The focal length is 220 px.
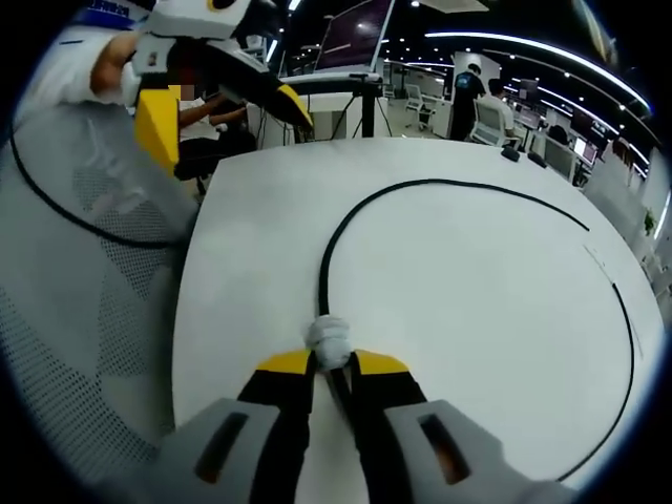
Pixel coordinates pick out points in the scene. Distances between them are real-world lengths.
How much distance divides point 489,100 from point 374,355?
9.225 feet

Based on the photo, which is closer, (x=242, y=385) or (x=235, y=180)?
(x=242, y=385)

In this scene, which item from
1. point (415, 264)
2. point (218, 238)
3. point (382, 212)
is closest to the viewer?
point (415, 264)

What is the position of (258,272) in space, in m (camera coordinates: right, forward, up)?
(-0.062, 0.173, -0.015)

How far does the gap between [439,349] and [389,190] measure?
20.1 cm

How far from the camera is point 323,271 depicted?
0.551ft

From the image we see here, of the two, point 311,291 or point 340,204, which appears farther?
point 340,204

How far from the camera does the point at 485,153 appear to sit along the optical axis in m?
0.468

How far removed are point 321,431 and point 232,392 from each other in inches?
2.24

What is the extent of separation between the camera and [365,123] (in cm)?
55.0

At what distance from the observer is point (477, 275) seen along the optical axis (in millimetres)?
168

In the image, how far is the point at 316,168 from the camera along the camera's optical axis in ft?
1.047

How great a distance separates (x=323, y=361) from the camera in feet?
0.365

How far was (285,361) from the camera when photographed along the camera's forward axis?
0.092 meters

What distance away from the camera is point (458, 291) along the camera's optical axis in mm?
157

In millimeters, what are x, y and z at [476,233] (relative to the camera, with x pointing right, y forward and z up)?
(156, 211, 23)

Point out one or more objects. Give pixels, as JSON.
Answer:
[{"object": "white cable gland", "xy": [331, 338]}]

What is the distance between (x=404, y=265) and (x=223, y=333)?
0.150m
